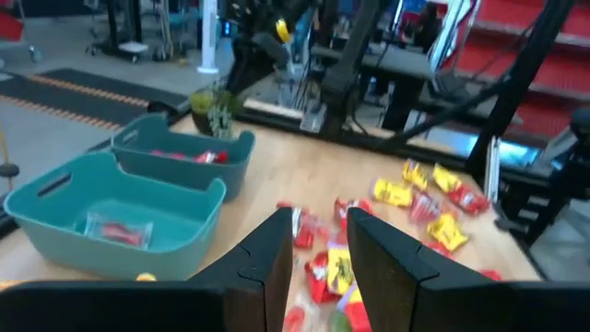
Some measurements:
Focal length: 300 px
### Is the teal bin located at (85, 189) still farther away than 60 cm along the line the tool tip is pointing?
no

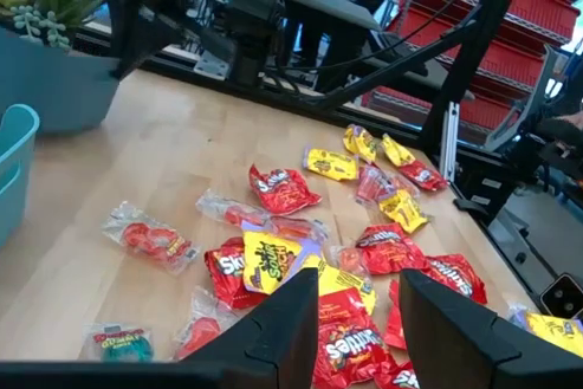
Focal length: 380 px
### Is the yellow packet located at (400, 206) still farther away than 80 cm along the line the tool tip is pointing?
no

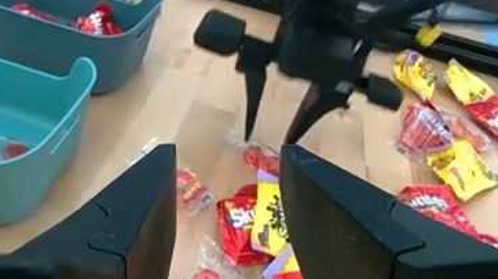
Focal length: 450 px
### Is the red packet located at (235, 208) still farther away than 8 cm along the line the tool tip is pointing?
yes

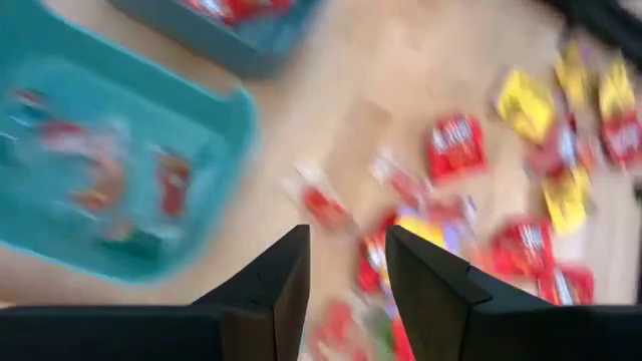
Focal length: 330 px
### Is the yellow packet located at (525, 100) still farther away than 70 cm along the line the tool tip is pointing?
no

